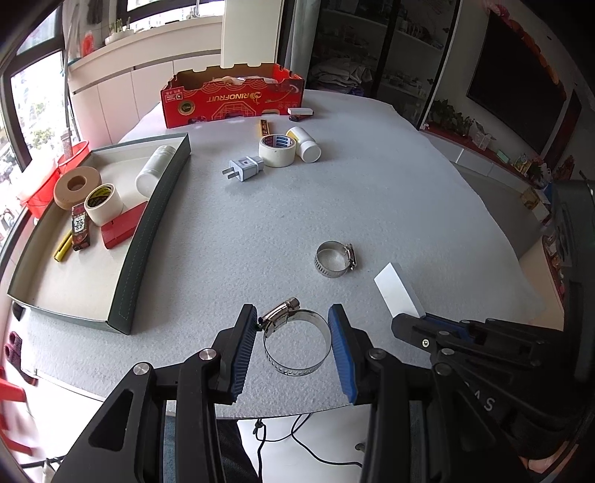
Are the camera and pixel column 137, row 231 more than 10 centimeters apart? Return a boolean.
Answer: True
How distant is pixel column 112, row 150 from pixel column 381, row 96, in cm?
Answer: Approx. 160 centimeters.
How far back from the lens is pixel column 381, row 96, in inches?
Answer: Approx. 48 inches.
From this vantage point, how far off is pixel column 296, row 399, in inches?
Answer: Approx. 6 inches.
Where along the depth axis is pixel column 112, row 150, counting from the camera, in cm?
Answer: Approx. 27 centimeters.
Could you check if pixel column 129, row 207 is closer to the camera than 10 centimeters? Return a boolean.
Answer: False
